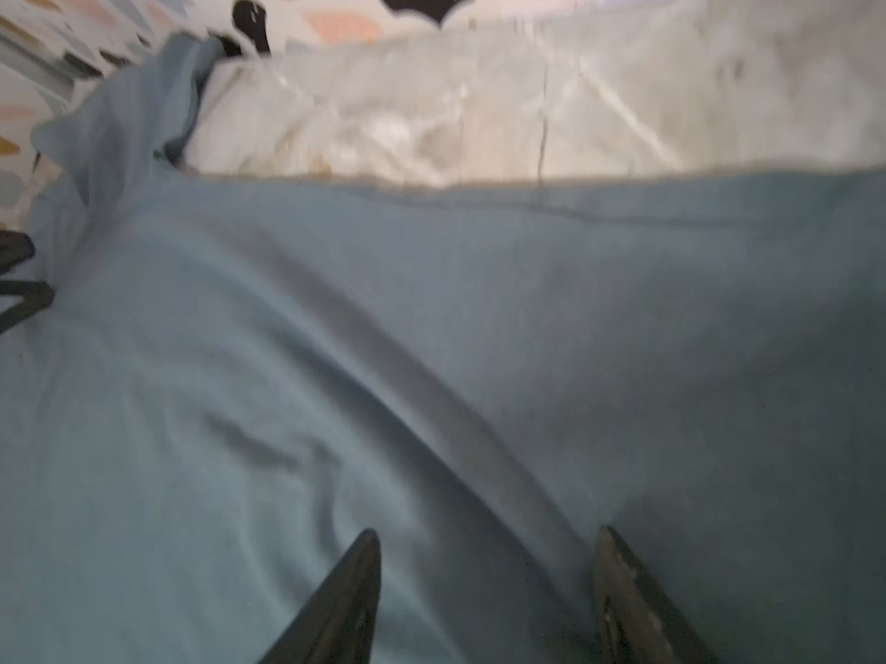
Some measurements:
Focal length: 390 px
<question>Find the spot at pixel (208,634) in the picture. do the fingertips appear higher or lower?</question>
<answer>higher</answer>
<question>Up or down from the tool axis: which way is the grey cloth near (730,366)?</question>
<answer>up</answer>
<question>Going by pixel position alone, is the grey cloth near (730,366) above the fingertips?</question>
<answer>yes</answer>
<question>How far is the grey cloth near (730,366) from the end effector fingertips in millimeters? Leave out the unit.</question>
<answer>73</answer>
